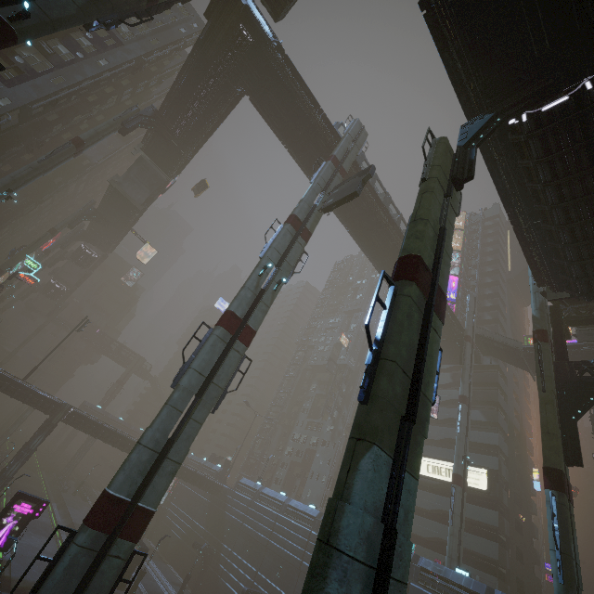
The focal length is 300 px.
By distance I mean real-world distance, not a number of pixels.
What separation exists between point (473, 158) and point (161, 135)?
1435 inches

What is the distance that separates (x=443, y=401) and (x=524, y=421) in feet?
49.8

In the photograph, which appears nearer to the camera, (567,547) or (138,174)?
(567,547)

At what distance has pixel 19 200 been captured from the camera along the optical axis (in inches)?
1783

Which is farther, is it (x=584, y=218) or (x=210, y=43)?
(x=210, y=43)

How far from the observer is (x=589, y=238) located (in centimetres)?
1469

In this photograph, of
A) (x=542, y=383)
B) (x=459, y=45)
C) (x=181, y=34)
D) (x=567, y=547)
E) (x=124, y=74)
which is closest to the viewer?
(x=459, y=45)

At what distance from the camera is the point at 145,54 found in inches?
1467

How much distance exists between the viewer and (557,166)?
13031 mm

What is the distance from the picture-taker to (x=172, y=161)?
39.7 meters

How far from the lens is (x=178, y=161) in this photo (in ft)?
129

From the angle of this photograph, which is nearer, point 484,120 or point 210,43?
point 484,120

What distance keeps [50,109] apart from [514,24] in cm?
4072

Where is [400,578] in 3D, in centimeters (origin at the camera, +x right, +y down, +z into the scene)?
(189, 514, 542)

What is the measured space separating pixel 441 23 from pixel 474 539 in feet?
153

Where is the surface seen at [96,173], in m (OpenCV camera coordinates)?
(-43.52, -26.96, 64.62)

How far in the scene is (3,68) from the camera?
38.1ft

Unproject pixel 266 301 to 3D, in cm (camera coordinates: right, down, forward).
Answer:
(-182, 25, 1795)

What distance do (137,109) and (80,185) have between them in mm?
41539

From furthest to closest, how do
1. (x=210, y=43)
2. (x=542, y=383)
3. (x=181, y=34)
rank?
(x=181, y=34) > (x=210, y=43) > (x=542, y=383)

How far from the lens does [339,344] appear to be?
7294cm

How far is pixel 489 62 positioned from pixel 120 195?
47.7m

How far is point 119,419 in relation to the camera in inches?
2753
